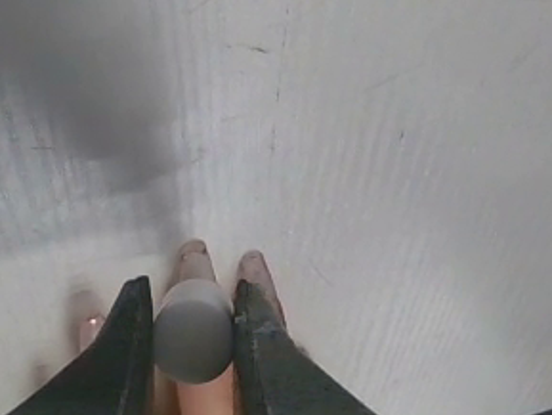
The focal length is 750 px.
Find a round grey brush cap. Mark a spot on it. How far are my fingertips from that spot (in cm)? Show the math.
Where the fingertips would meet: at (197, 289), depth ≈ 14.9 cm
Round grey brush cap: at (191, 333), depth ≈ 12.3 cm
Ahead = object depth − fingertip depth = 12.3 − 14.9 = -2.6 cm
Right of the fingertips ≈ -0.1 cm
Down from the fingertips ≈ 0.4 cm
Straight-line distance = √(ahead² + right² + down²) = √((-2.6)² + (-0.1)² + 0.4²) = 2.6 cm
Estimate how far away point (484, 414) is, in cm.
31.8
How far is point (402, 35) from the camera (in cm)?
15.2
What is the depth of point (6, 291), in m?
0.171
